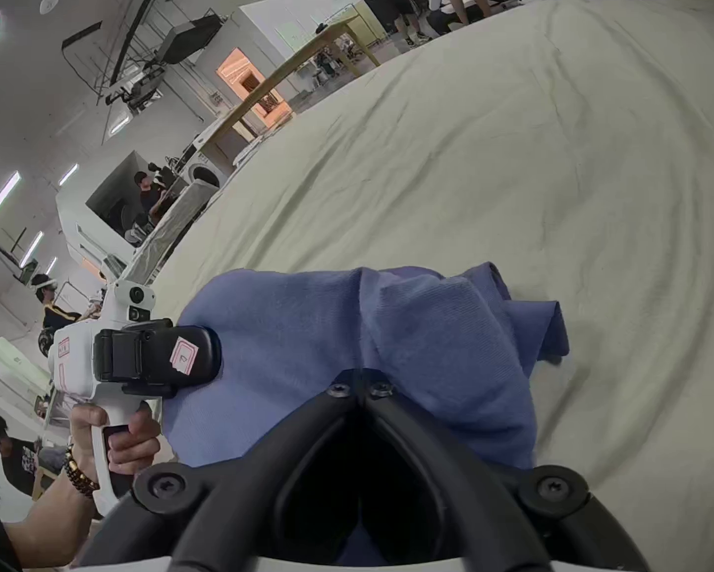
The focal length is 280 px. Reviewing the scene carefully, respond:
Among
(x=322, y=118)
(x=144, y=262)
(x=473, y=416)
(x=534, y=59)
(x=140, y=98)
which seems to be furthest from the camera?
(x=140, y=98)

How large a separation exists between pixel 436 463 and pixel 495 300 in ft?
0.221

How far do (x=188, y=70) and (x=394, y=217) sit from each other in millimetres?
9039

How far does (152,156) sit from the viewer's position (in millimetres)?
5394

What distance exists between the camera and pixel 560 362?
100mm

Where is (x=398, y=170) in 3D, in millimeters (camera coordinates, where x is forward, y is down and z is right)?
(264, -116, 42)

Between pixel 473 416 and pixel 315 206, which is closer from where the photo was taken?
pixel 473 416

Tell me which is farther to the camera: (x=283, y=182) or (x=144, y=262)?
(x=144, y=262)

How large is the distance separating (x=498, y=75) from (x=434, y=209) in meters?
0.253

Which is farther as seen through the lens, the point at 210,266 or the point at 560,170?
the point at 210,266

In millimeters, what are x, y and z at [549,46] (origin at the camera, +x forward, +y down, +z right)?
(231, -328, 276)

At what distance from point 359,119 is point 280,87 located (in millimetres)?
7446

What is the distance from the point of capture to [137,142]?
5.085m

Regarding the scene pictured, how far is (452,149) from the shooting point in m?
0.232

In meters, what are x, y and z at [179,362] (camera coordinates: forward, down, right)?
(0.155, 0.052, -0.113)

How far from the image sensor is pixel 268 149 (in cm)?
93.7

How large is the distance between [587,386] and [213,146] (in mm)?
2962

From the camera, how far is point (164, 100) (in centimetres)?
539.9

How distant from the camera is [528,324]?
0.099 meters

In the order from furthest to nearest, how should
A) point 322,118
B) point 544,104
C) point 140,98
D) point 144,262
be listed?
point 140,98, point 144,262, point 322,118, point 544,104

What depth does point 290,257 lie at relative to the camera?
0.295 meters

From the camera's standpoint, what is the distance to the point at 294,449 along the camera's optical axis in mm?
72

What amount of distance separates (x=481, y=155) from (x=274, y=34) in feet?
25.762
